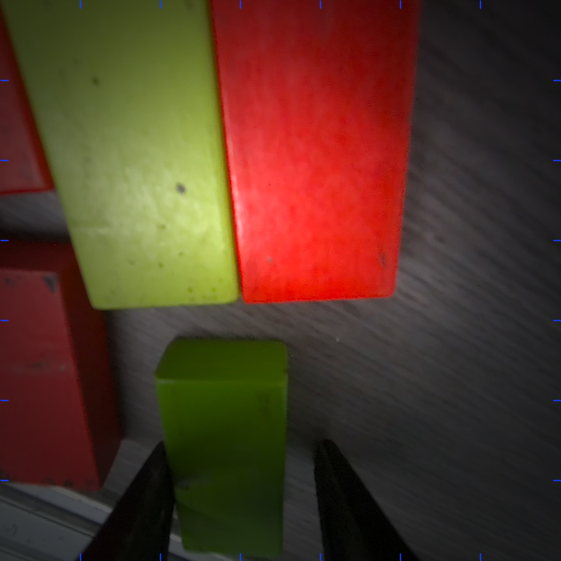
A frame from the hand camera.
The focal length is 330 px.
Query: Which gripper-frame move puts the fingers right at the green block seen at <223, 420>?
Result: Left 0.007 metres, then up 0.025 metres, then back 0.009 metres
